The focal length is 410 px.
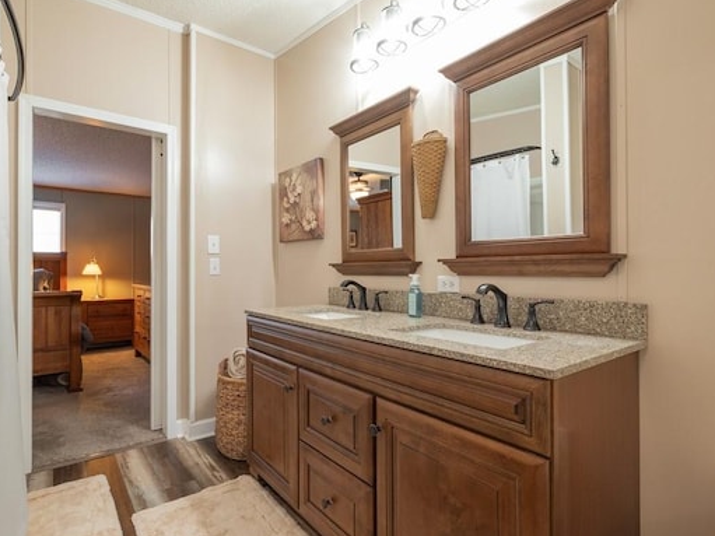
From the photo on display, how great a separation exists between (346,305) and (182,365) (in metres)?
1.17

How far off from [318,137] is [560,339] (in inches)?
73.2

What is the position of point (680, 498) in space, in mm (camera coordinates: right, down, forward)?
(922, 663, 1227)

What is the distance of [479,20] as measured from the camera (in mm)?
1729

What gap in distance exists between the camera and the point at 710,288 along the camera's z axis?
1186mm

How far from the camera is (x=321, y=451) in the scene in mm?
1553

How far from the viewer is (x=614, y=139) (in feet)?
4.44

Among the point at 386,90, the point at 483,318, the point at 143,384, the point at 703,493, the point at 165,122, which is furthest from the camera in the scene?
the point at 143,384

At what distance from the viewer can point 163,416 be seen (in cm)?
263

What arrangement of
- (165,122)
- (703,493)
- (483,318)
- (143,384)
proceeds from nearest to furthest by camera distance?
1. (703,493)
2. (483,318)
3. (165,122)
4. (143,384)

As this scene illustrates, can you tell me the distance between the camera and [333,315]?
6.82 ft

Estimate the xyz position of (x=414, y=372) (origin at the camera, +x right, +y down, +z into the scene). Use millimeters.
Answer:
(165, 308, 1207)

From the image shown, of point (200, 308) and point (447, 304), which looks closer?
point (447, 304)

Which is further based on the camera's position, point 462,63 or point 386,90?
point 386,90

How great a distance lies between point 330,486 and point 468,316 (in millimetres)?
861

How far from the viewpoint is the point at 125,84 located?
2.39 m

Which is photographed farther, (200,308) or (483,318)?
(200,308)

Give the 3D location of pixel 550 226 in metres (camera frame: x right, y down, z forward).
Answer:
(0.69, -0.15, 1.51)

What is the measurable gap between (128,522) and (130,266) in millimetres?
5432

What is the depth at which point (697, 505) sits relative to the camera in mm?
1204

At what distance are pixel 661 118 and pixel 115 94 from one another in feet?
8.68

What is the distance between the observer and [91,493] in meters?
1.87

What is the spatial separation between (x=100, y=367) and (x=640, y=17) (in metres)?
5.21
